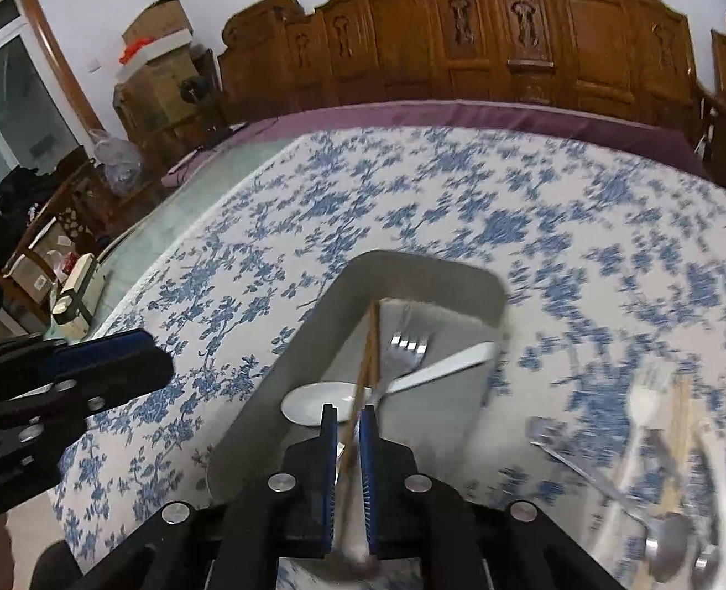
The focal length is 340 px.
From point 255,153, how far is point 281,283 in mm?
511

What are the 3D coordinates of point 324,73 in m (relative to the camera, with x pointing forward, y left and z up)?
(1.230, 0.147, 0.953)

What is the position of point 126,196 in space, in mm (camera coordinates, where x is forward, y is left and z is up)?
(1378, 1183, 543)

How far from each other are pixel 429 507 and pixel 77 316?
1.912 ft

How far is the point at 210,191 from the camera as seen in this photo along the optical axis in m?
0.637

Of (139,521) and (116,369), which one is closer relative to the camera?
(116,369)

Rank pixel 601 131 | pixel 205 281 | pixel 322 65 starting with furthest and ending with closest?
pixel 322 65, pixel 601 131, pixel 205 281

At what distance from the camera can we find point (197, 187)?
0.688m

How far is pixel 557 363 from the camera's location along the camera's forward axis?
0.213 metres

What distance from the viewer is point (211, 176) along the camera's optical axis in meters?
0.710

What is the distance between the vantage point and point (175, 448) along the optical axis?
0.787ft

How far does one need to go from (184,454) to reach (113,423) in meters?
0.128

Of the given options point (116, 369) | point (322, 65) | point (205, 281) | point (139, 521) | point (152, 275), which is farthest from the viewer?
point (322, 65)

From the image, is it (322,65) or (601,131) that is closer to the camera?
(601,131)

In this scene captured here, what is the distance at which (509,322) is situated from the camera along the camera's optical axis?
0.248 m

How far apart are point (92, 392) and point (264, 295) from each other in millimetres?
257

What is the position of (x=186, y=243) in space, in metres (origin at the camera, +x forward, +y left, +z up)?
(0.487, 0.278, 0.089)

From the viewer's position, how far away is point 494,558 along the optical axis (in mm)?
57

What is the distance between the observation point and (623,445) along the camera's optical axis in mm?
157

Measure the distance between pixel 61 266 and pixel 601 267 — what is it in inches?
64.22

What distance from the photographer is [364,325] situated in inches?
10.98

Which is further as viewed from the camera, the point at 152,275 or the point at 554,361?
the point at 152,275

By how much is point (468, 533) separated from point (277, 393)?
0.577 feet
